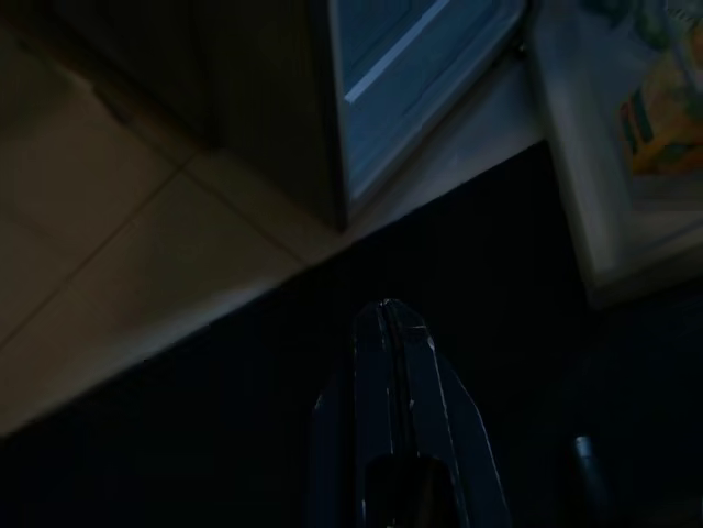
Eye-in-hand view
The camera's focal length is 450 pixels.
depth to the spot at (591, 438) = 582 mm.
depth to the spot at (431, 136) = 767 mm.
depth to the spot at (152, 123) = 844 mm.
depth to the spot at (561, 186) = 692 mm.
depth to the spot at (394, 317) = 87 mm.
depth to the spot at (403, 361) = 78 mm.
